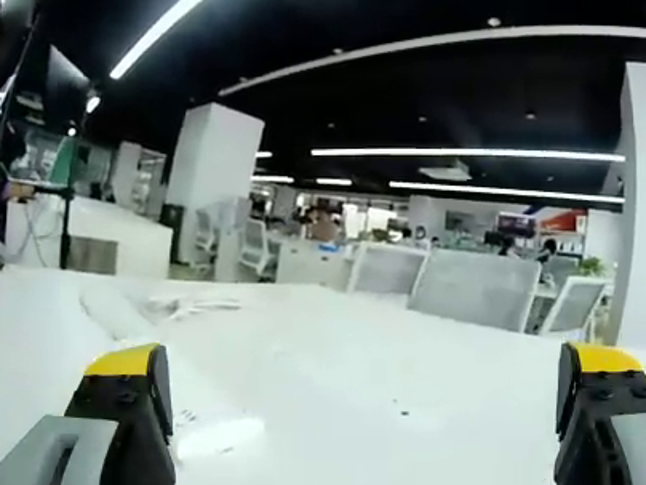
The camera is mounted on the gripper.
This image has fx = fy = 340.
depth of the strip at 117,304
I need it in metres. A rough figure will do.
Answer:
0.5 metres
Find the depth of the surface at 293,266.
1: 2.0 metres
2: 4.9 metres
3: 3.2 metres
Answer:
3: 3.2 metres
